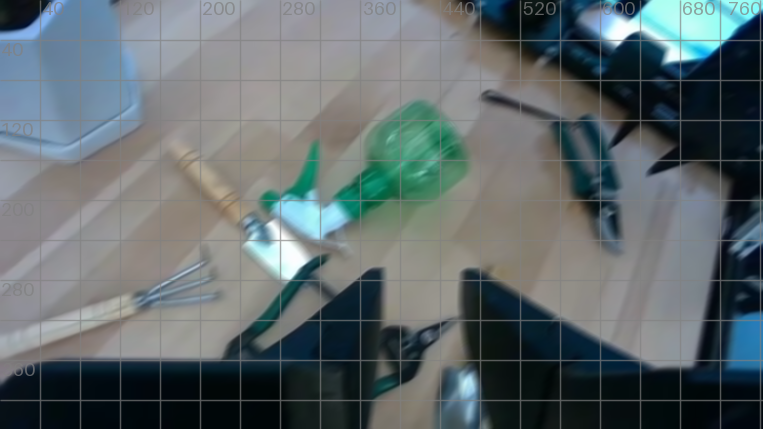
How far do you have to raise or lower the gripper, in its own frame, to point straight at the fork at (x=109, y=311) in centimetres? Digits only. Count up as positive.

-10.7

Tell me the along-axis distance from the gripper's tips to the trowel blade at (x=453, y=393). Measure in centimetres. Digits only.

16.1

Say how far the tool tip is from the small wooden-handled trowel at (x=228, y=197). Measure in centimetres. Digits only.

26.8

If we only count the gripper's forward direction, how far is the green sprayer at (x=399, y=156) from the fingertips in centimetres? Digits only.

23.1

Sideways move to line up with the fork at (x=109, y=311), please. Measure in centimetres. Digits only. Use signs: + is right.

-21.7

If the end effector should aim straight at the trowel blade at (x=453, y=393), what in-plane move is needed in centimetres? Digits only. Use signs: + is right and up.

4.8, -19.8

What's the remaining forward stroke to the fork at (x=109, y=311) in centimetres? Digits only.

14.7

